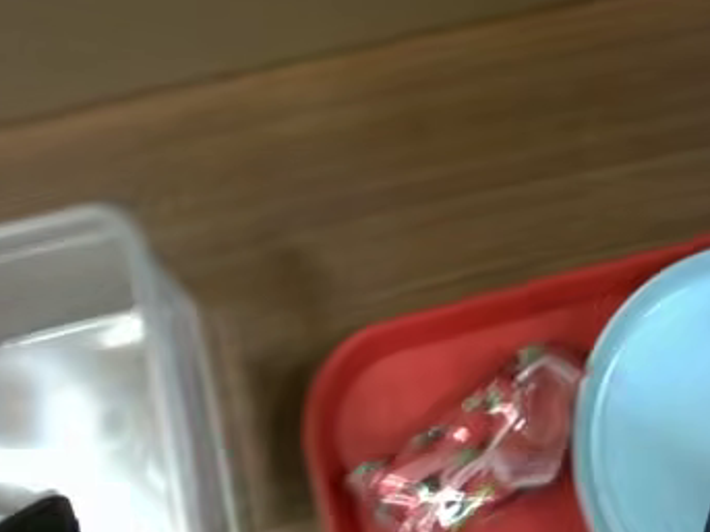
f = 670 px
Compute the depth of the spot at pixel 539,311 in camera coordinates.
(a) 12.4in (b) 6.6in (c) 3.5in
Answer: (a)
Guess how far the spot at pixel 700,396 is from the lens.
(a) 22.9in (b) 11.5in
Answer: (b)
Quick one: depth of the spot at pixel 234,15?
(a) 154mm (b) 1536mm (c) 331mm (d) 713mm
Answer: (c)
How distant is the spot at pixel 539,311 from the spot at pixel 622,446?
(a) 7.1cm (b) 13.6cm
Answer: (a)
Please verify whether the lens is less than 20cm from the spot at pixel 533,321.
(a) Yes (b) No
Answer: (b)
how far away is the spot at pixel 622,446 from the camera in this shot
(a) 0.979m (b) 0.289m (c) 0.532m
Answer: (b)
